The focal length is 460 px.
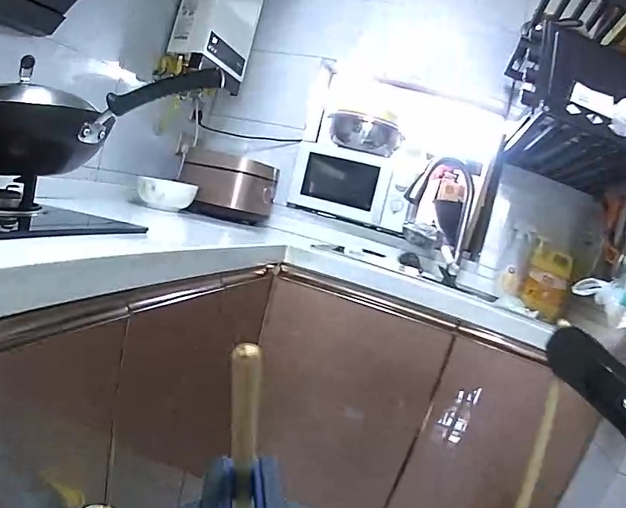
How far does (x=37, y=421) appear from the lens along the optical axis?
0.378 metres

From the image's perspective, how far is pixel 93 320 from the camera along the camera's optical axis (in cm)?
45.1

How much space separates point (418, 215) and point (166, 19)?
1036 millimetres

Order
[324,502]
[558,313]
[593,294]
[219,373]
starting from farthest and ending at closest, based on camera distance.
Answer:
[558,313], [324,502], [593,294], [219,373]

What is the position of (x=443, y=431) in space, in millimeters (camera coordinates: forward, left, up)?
(1028, -329, -415)

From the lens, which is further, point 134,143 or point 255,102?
point 255,102

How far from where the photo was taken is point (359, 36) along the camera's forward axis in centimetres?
161.4

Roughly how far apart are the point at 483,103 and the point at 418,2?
465 mm

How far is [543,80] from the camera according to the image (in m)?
1.036

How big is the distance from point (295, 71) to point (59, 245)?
1.419m

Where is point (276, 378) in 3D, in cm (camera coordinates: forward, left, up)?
(111.7, 8.9, -31.1)

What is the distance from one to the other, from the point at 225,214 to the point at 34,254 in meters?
1.085

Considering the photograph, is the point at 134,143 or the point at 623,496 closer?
the point at 623,496

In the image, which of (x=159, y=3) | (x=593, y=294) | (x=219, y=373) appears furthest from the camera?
(x=159, y=3)

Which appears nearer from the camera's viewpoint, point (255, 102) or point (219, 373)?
point (219, 373)

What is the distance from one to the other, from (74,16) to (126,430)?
987 millimetres

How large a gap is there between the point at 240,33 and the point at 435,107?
0.722m

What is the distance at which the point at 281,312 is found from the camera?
111.0 cm

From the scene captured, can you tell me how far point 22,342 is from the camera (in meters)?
0.344

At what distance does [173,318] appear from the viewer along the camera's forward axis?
63.8cm

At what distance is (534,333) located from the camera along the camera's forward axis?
3.191 ft

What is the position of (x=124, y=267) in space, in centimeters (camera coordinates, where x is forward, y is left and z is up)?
(47.3, 20.5, -1.0)

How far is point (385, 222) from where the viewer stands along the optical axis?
155.2 centimetres
